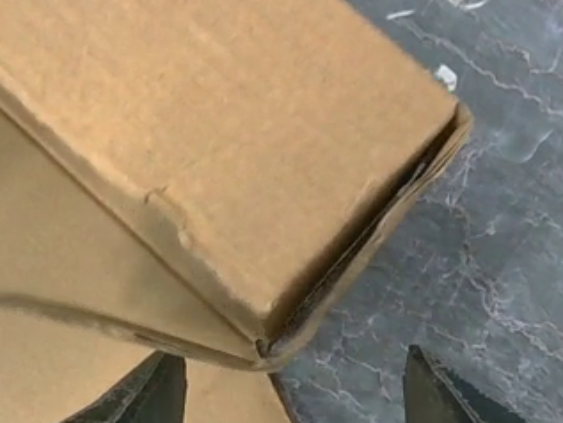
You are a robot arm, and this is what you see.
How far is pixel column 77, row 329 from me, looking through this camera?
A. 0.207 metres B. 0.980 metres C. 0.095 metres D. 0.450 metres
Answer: A
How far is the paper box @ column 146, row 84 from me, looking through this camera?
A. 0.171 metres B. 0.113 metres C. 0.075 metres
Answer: B
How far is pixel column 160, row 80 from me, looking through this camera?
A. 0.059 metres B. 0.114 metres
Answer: B
